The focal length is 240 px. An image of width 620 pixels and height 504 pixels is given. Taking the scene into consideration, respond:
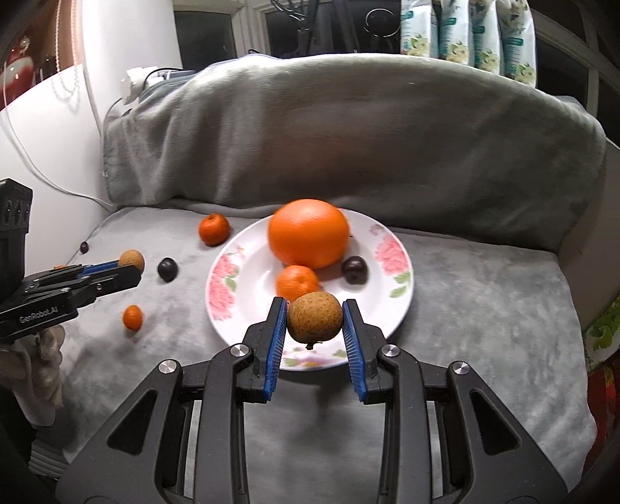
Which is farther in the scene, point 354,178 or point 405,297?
point 354,178

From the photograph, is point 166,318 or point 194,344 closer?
point 194,344

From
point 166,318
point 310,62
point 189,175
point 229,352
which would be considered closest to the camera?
point 229,352

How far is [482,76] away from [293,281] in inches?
10.09

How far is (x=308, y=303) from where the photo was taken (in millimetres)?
112

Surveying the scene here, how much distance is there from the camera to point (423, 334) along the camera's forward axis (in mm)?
170

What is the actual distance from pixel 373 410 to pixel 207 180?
35.2cm

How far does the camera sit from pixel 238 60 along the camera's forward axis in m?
0.221

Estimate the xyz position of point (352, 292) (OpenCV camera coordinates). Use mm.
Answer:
(36, 42, 206)

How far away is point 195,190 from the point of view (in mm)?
348

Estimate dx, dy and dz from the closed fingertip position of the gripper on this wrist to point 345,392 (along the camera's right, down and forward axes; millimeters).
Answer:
(23, 68, 16)

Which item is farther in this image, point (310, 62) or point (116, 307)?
point (116, 307)

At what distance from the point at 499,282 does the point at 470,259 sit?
0.043 metres

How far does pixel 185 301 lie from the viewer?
0.222 metres

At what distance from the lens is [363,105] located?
7.64 inches

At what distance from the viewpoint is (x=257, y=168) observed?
10.72 inches

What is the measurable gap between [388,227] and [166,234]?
1.043 ft

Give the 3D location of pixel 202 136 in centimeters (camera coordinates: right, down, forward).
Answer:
(-14.3, -14.2, 26.6)

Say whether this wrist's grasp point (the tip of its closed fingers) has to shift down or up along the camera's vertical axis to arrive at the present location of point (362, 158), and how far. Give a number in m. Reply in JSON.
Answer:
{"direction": "up", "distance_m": 0.126}

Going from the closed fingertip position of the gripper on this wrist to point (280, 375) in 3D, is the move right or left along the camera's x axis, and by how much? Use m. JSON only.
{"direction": "left", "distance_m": 0.025}

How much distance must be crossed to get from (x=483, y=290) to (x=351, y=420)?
0.170 metres

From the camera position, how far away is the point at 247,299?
0.677 ft

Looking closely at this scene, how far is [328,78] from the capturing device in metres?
0.186

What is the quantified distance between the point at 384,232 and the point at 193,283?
0.211m

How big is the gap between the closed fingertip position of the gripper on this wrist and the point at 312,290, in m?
0.058

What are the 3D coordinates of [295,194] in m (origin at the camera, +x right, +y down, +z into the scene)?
(-0.020, -0.063, 0.293)

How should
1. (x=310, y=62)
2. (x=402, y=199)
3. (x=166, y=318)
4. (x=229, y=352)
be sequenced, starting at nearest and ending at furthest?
(x=229, y=352)
(x=310, y=62)
(x=166, y=318)
(x=402, y=199)
